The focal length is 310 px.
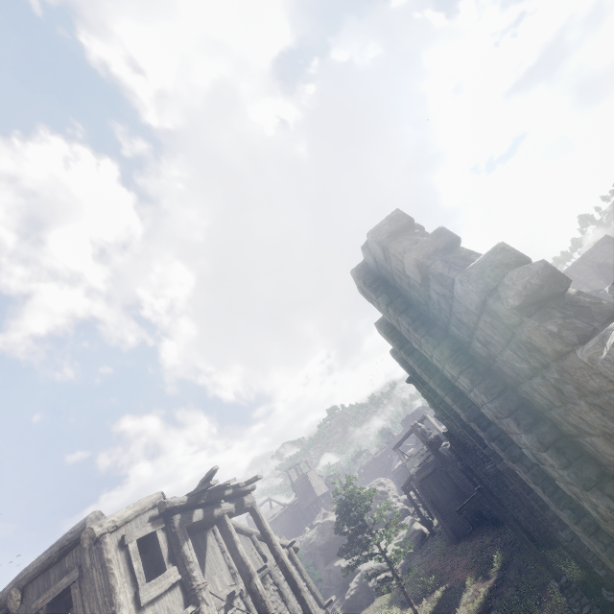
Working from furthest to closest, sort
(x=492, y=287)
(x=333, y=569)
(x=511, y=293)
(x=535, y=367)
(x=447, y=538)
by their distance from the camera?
(x=333, y=569) > (x=447, y=538) > (x=535, y=367) > (x=492, y=287) > (x=511, y=293)

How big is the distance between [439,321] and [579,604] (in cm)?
1334

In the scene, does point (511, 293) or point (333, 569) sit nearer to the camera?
point (511, 293)

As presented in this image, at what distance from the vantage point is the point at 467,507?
13.0 metres

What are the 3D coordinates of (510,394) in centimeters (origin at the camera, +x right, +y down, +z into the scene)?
(360, 155, 542)

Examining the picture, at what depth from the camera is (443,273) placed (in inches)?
167

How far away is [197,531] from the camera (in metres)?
12.0

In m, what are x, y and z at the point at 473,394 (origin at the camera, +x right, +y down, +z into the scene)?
(3.36, 1.77, 6.20)

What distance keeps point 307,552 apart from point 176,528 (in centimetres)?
3223

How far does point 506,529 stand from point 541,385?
23220 mm

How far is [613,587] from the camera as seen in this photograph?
10.4 meters

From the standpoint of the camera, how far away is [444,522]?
25.2 meters

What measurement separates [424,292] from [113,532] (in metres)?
9.07

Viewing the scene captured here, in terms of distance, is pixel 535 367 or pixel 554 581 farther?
pixel 554 581

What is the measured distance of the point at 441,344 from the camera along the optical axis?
6164 mm

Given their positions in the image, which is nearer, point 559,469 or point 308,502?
point 559,469

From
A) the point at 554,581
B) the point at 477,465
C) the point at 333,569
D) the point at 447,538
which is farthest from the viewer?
the point at 333,569

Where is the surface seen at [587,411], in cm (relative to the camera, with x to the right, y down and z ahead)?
(339, 126, 371)

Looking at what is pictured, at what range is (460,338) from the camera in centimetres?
562

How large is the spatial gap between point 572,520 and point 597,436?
575 centimetres

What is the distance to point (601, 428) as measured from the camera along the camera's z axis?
3742 millimetres

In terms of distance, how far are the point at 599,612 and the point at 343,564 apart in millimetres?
25731

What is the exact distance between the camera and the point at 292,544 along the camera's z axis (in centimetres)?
1586
